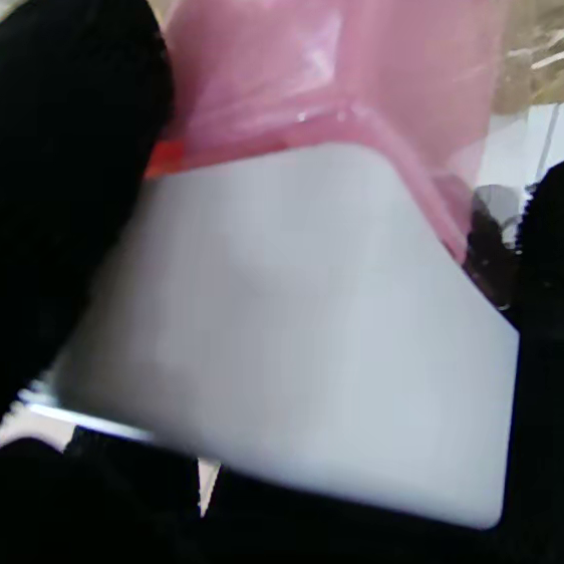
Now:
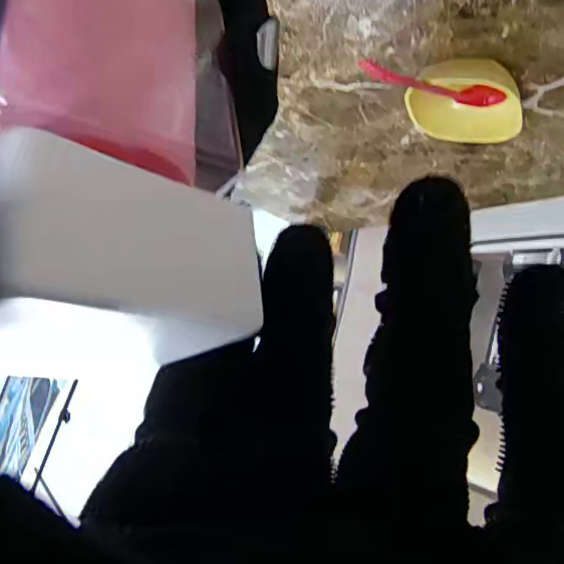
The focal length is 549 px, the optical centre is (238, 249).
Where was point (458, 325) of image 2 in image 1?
moved
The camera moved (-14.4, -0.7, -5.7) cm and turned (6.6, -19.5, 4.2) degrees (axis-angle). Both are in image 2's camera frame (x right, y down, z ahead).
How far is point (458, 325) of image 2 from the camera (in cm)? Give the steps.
Match in image 1: it moved, so can't triangulate
Estimated depth ≈ 12.1 cm
